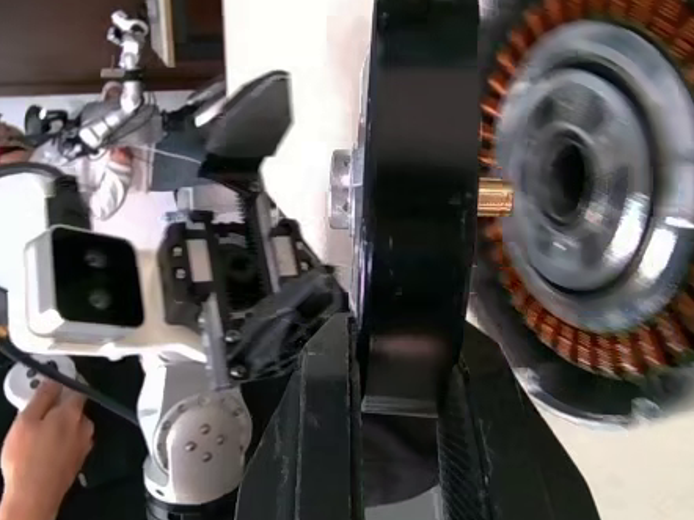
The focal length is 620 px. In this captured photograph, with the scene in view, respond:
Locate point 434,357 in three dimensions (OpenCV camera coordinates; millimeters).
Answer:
(11, 13, 81)

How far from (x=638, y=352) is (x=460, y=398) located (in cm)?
7.3

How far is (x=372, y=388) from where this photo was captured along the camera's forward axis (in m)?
0.084

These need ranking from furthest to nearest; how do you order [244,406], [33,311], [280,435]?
[244,406]
[33,311]
[280,435]

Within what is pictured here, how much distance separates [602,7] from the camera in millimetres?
126

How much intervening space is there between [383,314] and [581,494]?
2.9cm

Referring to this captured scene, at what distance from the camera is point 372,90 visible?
76 mm

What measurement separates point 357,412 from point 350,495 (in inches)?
0.44

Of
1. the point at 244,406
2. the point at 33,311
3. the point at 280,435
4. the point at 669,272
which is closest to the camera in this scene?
the point at 280,435

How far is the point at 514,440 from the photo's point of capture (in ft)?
0.234

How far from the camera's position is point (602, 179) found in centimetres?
13.6

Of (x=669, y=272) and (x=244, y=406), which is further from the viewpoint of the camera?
(x=244, y=406)

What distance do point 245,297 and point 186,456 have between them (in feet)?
0.355

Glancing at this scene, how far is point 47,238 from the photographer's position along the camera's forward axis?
218 millimetres

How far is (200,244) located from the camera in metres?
0.239

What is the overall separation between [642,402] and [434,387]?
6.9cm

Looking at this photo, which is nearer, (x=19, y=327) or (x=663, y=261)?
(x=663, y=261)

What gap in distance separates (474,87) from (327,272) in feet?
0.510

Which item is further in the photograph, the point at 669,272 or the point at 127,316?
the point at 127,316

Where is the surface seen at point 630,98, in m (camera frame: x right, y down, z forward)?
(0.056, -0.032, 0.125)

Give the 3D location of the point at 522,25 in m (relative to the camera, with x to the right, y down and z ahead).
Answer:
(0.042, -0.056, 0.149)

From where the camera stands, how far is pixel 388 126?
7.5 cm

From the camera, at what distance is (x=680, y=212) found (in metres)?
0.119
